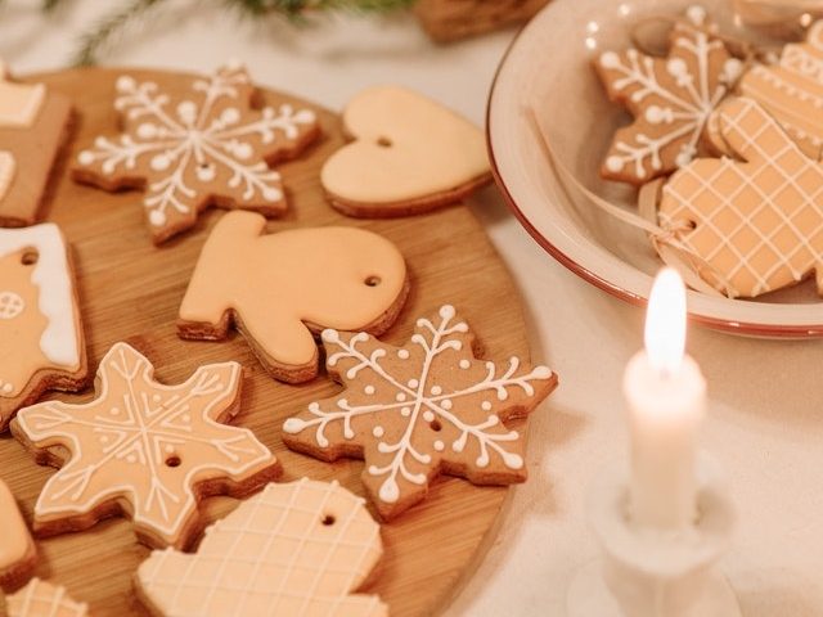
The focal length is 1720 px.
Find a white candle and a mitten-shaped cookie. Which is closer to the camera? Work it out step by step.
White candle: pixel (665, 415), depth ≈ 43.8 cm
Mitten-shaped cookie: pixel (291, 289), depth ≈ 59.0 cm
Compare the depths: 43.8 < 59.0
Answer: white candle
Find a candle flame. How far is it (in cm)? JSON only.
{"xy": [666, 321], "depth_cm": 44.4}
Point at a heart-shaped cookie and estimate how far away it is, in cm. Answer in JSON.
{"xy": [403, 156], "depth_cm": 63.6}
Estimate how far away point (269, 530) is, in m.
0.525
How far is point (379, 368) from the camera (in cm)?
56.4
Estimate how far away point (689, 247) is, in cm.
58.7
